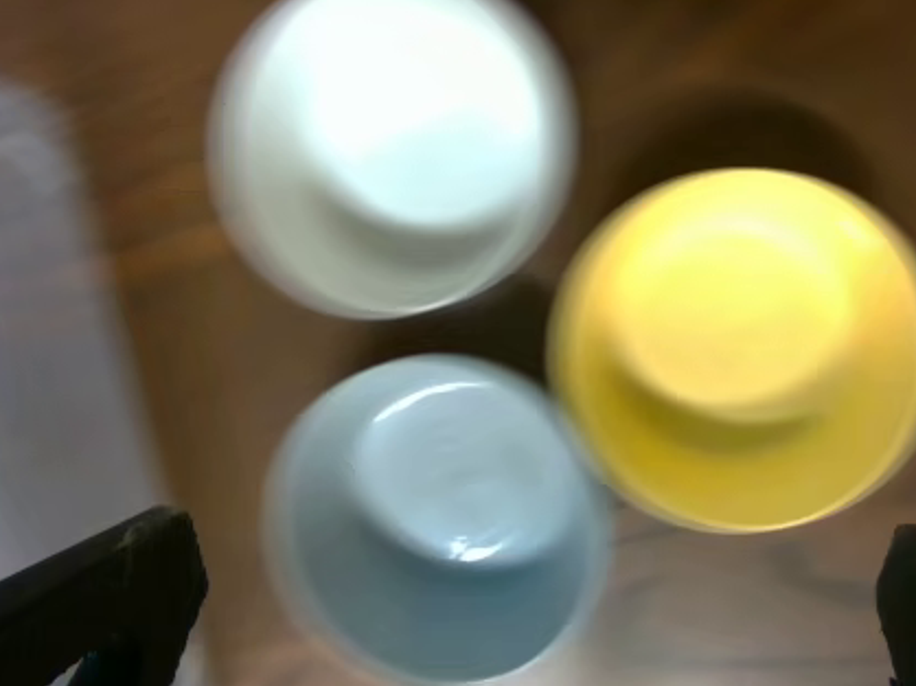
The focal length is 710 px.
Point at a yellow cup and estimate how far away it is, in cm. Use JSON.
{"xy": [748, 347], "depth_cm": 27.5}
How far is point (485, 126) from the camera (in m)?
0.28
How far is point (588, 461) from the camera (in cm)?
28.6
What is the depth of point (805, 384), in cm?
27.3
